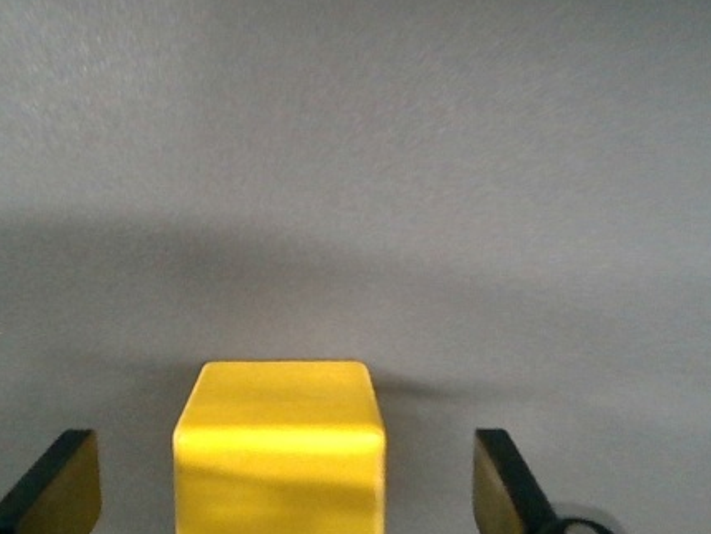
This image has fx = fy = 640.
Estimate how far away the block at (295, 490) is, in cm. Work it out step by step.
Physical span: about 4.8 cm
Edges: (174, 490), (384, 490)
Span in pixels = 384 - 174 = 210 px
Distance = focal length * physical span / span in pixels = 640 * 4.8 / 210 = 14.6 cm
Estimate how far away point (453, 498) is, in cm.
20.3
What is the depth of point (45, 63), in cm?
18.3
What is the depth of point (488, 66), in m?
0.189
